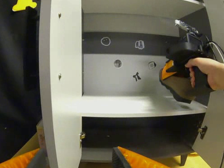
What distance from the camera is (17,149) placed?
2.632ft

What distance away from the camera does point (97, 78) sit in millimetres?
664

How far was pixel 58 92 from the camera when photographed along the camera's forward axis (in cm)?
18.9

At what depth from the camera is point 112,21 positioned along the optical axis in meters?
0.622

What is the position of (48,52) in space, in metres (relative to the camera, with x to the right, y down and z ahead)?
(-0.071, -0.041, 0.150)

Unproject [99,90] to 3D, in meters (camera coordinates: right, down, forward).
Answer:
(-0.059, 0.036, 0.676)

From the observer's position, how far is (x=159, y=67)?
27.01 inches

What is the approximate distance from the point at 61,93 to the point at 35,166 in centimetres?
12.5

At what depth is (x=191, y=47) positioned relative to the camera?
30.4 cm

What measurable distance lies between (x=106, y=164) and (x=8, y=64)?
861mm

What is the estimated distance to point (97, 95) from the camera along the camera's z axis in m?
0.639

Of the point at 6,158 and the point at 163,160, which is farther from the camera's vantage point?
the point at 6,158

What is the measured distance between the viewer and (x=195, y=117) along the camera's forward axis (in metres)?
0.507

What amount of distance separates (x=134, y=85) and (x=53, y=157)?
1.818 feet

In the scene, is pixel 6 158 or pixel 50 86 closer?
pixel 50 86

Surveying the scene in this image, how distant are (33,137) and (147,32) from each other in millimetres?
947

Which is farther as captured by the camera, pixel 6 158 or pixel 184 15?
pixel 6 158
